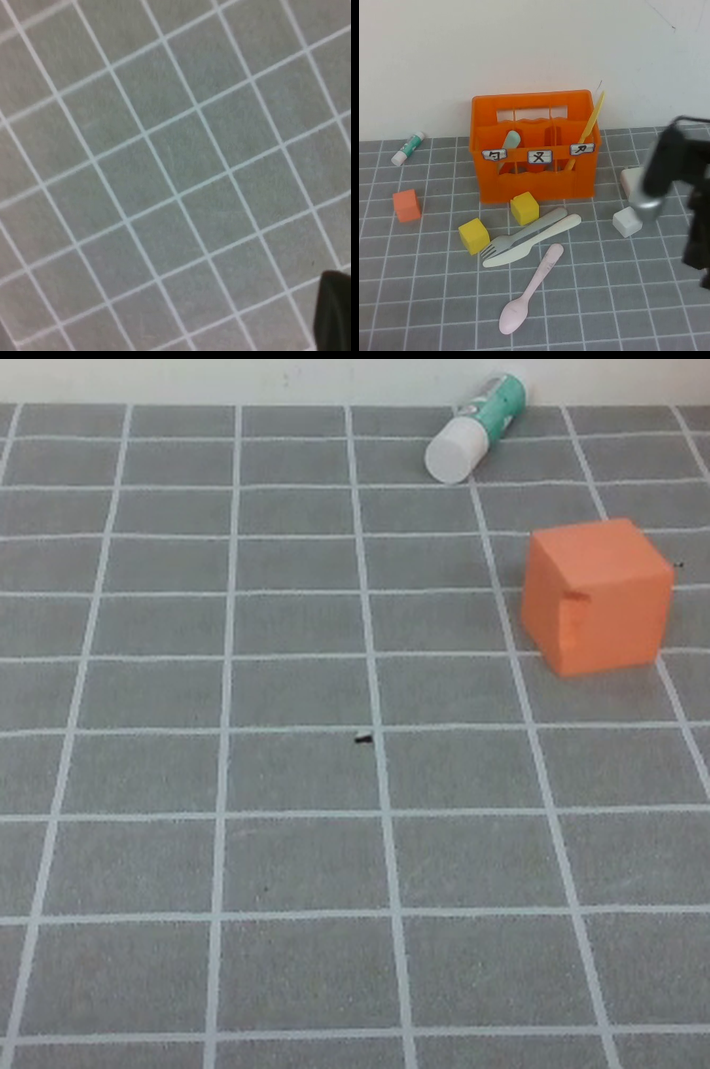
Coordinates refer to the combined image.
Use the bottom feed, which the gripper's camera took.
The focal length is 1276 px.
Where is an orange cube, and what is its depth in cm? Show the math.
Location: (598, 593)
Edge pixels: (592, 523), (603, 669)
Apparent span = sqrt((603 - 592)^2 + (669 - 523)^2) = 146 px
Real span: about 4.9 cm
Depth = focal length * real span / apparent span = 1276 * 4.9 / 146 = 42.8 cm
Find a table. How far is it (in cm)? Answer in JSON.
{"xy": [177, 870], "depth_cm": 36.1}
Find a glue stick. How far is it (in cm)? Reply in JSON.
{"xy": [475, 428], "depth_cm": 52.9}
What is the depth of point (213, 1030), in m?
0.319
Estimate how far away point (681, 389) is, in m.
0.583
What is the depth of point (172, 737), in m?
0.406
